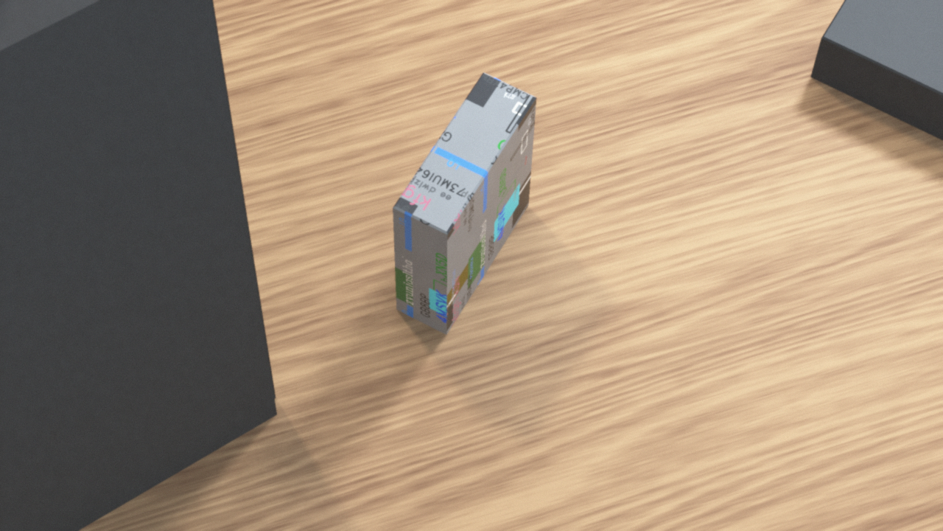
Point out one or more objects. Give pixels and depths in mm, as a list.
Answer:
- box (463, 203): 832 mm

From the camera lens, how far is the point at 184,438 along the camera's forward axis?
2.787 ft

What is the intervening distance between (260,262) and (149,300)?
6.89 inches

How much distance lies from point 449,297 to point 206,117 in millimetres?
222

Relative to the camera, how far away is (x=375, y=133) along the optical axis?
0.951 meters

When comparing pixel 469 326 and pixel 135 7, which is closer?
pixel 135 7

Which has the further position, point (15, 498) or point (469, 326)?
point (469, 326)

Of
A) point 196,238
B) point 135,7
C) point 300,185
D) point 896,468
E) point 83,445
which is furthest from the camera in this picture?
point 300,185

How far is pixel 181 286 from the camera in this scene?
2.465 feet

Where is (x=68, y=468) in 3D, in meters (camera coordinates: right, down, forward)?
(-0.153, 0.077, 0.810)

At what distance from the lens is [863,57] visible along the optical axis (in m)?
0.935

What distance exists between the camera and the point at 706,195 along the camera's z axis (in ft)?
3.076

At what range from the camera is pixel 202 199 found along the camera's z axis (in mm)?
713

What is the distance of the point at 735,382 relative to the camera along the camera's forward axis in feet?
2.934

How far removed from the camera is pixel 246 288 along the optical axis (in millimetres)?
781

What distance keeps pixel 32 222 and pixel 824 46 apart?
16.30 inches

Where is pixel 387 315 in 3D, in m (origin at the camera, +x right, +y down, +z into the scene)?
(-0.036, 0.021, 0.907)

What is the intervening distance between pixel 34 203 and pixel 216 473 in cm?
24.1
